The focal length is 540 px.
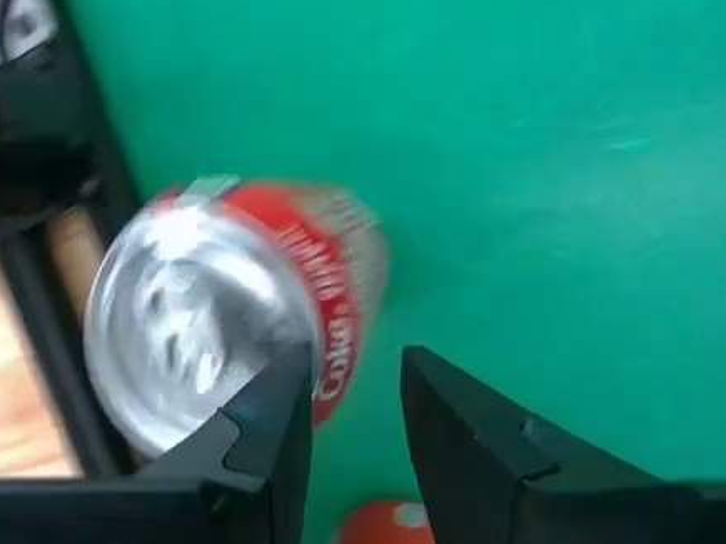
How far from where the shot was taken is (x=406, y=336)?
229 millimetres

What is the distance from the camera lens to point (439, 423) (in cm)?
8.4

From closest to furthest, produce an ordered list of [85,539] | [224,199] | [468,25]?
[85,539] → [224,199] → [468,25]

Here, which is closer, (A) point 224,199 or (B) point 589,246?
(A) point 224,199

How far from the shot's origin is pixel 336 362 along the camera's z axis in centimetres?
11.1

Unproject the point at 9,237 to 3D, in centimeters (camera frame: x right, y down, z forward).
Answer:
(-15.8, -1.5, 22.5)

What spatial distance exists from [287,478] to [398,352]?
0.539 feet

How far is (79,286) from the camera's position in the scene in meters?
0.240

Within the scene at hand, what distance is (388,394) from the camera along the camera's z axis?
234 millimetres

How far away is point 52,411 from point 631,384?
0.248 m

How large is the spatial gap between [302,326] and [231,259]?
0.75 inches

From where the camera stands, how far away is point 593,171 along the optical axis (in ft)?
0.691

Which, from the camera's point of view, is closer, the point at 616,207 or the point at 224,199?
the point at 224,199

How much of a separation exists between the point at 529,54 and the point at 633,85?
0.125ft

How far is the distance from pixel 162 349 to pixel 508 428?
68 mm

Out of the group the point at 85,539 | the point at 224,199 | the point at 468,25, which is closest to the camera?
the point at 85,539

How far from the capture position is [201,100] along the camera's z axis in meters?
0.224

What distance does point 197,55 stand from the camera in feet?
0.726

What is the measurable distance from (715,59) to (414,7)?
107 millimetres

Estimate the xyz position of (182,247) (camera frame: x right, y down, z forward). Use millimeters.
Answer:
(-36, -5, 104)

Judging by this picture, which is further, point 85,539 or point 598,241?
point 598,241

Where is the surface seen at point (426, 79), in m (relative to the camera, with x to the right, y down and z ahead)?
(0.024, -0.075, 0.212)

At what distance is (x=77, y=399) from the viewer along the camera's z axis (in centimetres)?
23.4
